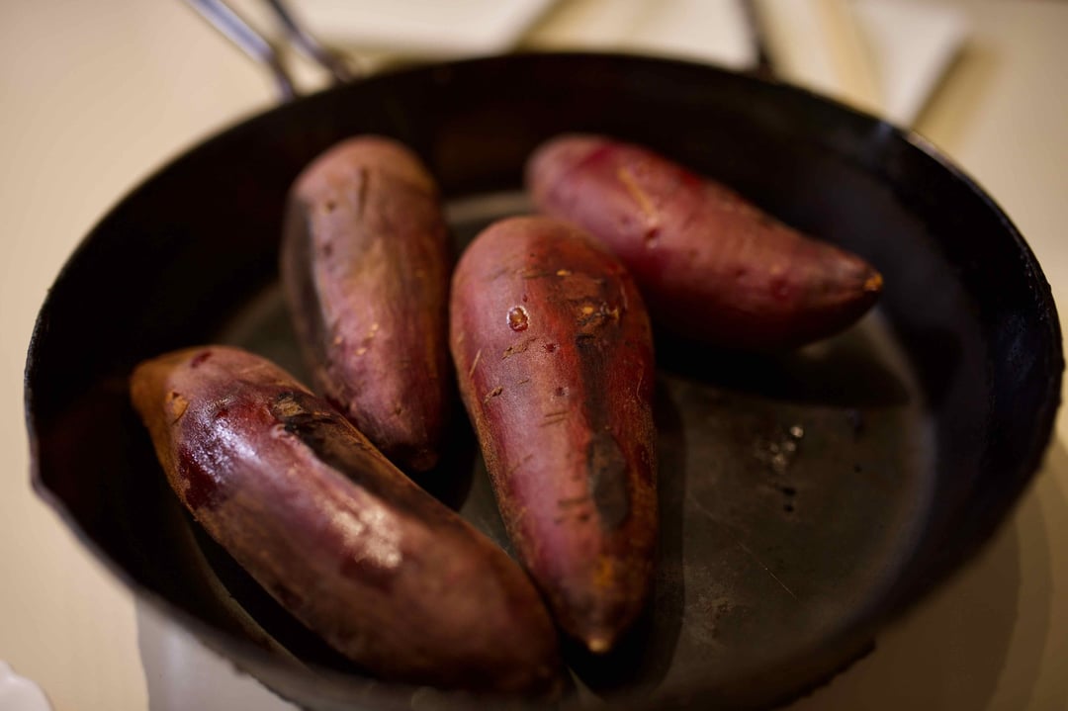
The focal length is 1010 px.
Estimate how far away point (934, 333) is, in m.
0.302
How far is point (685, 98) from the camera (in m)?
0.349
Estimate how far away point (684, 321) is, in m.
0.302
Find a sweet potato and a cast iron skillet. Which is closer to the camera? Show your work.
Sweet potato: at (562, 415), depth: about 24.3 cm
Cast iron skillet: at (736, 428), depth: about 29.2 cm
Depths: 24.3 < 29.2
Closer to the camera: sweet potato
